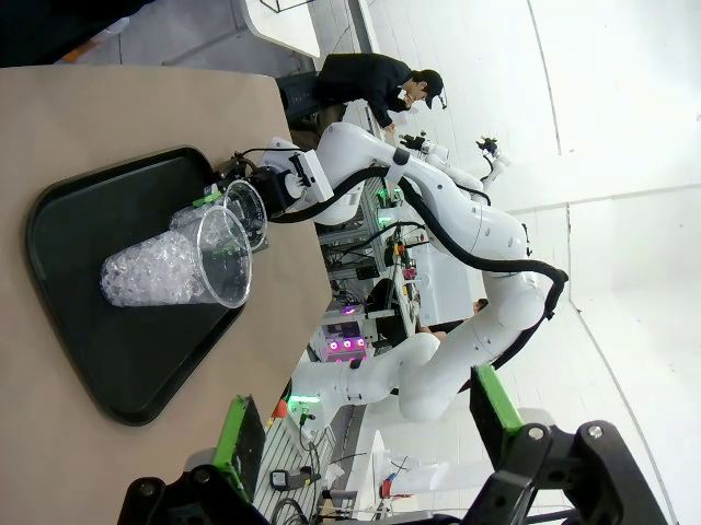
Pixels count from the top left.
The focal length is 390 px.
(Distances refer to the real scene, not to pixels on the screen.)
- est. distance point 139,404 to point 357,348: 2.84 m
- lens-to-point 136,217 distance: 0.41 m
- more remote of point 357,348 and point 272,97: point 357,348
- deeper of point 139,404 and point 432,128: point 432,128
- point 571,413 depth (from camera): 2.64 m
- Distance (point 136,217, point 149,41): 1.70 m
